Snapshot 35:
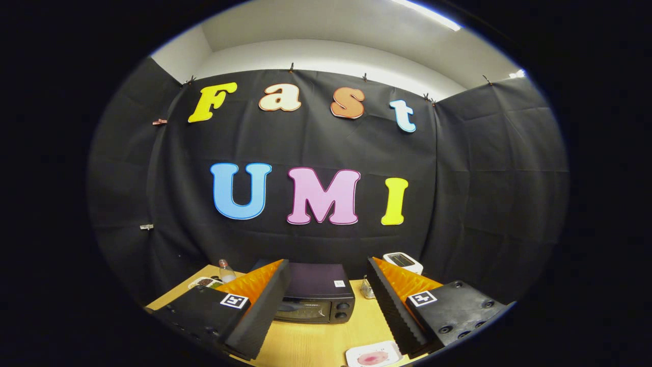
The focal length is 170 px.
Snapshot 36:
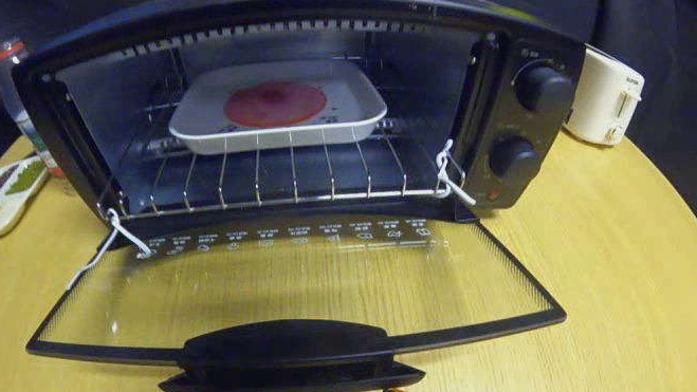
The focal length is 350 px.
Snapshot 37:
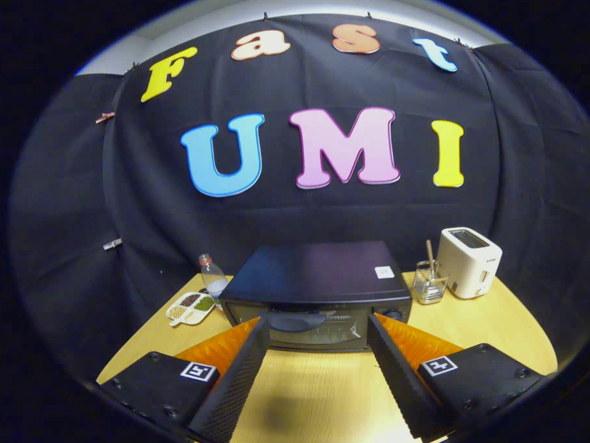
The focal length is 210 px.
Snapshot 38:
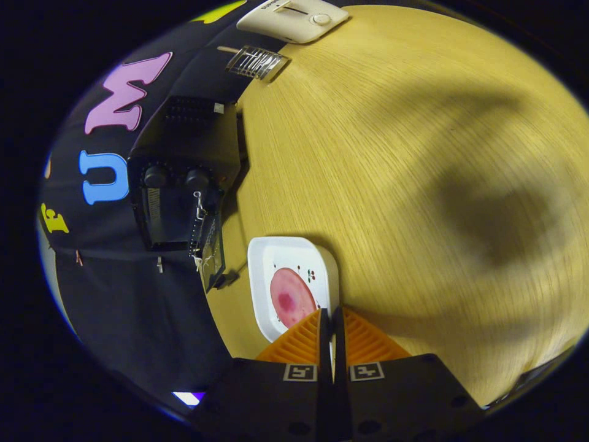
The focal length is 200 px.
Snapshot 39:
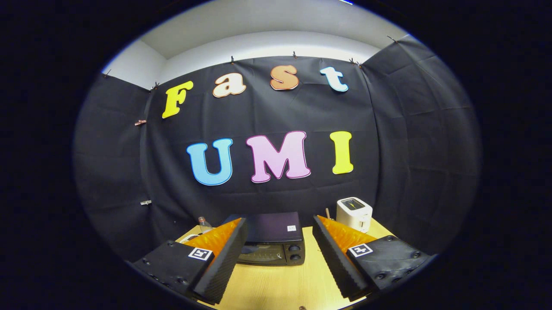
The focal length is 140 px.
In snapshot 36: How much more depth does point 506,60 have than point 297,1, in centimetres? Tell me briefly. Around 3.8 centimeters deeper.
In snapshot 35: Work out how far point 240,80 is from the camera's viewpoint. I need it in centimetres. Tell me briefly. I'd say 76.7 centimeters.
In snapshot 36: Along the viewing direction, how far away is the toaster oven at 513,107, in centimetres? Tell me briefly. I'd say 19.2 centimeters.
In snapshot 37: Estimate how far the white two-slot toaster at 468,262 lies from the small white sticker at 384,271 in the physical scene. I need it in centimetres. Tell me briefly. It's about 26.2 centimeters.
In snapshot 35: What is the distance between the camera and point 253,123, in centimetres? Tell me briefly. Approximately 77.9 centimeters.
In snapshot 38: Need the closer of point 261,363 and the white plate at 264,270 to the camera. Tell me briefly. Point 261,363.
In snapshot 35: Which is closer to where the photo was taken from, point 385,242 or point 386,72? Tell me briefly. Point 385,242 sits closer.
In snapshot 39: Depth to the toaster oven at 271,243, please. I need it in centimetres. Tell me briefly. 37.8 centimeters or so.
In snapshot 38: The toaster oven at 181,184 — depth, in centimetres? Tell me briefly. About 27.0 centimeters.
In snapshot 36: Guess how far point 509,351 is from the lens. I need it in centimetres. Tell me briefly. 19.7 centimeters or so.
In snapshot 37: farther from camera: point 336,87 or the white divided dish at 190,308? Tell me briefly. The farther one is point 336,87.
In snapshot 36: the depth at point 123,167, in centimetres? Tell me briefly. Roughly 21.3 centimeters.
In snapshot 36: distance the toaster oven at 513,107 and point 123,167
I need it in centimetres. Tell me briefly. approx 26.5 centimeters
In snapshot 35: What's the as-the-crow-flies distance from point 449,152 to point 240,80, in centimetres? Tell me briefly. Approximately 158.7 centimeters.
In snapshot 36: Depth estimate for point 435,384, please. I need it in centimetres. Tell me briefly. Around 18.0 centimeters.
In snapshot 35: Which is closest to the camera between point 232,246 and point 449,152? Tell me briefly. Point 232,246.
